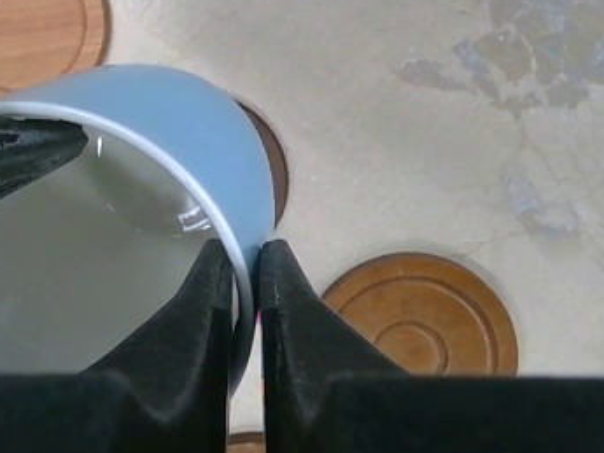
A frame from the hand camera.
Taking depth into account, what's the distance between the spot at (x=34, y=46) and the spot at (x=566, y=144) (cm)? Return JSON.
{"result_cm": 26.8}
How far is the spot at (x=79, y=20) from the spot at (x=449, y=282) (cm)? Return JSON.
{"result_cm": 22.4}
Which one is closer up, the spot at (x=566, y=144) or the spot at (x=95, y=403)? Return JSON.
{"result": "spot at (x=95, y=403)"}
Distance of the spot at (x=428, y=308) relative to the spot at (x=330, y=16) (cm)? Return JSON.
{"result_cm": 15.4}
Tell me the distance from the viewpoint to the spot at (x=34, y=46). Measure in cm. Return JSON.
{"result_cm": 32.4}
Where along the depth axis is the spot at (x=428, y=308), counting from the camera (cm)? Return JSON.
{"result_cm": 35.8}
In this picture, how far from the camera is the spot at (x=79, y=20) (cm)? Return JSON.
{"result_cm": 32.3}
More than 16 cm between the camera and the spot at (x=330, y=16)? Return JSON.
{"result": true}
